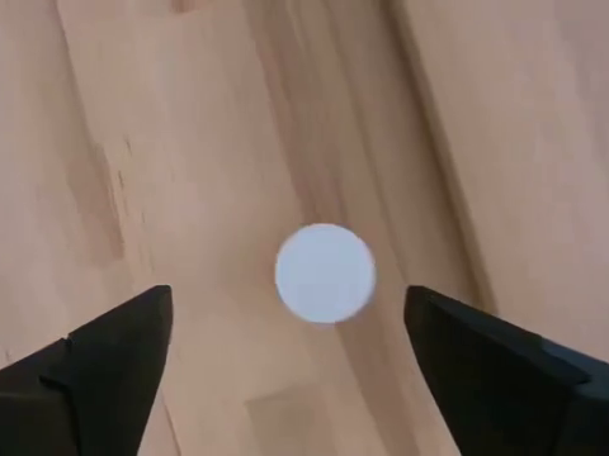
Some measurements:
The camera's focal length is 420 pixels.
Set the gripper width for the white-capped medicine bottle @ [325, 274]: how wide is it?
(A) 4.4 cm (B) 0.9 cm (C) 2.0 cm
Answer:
(A)
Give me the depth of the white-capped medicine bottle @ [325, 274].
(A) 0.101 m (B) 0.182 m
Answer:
(B)
